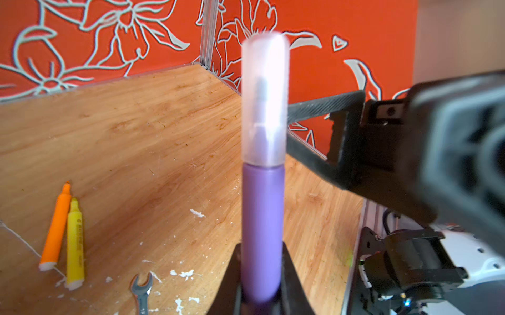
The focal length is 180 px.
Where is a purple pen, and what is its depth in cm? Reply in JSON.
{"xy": [265, 49], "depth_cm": 4.8}
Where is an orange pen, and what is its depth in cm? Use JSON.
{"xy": [56, 230], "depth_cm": 24.5}
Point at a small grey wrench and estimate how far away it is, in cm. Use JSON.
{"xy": [141, 292], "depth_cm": 23.9}
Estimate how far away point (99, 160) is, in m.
0.333
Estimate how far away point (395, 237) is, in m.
0.292
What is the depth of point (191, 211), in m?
0.329
